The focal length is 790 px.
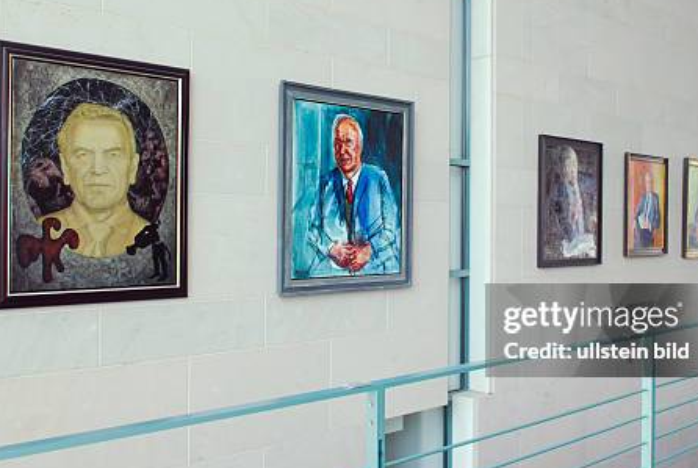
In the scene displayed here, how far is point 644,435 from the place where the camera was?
4325mm

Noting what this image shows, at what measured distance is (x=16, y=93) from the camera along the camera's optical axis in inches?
127

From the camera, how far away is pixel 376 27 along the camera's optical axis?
457 cm

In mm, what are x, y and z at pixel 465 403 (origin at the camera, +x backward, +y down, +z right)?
(-5246, 1129, 779)

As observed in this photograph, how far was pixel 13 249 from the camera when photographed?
3.22 meters

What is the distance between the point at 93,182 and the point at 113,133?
23 cm

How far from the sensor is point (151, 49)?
11.9 ft

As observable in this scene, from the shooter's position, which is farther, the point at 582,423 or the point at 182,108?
the point at 582,423

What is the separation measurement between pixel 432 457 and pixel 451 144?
2.11m

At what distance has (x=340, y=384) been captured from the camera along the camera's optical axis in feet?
14.6

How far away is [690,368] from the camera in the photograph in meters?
7.50

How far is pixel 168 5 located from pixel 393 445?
121 inches

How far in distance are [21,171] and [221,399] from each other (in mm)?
1436

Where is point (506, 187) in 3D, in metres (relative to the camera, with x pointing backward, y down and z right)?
(-5.38, -0.32, 1.08)

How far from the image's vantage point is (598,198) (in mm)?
6111

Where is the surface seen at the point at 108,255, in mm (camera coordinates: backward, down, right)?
(-3499, 94, -1039)

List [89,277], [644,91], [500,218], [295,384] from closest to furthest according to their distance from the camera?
1. [89,277]
2. [295,384]
3. [500,218]
4. [644,91]

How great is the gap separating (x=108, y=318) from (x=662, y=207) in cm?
506

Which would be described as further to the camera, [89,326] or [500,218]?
[500,218]

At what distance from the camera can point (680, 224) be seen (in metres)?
7.06

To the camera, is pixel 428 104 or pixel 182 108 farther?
pixel 428 104

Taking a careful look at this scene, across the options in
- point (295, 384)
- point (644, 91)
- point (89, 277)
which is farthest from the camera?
point (644, 91)

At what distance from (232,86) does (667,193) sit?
14.7 feet
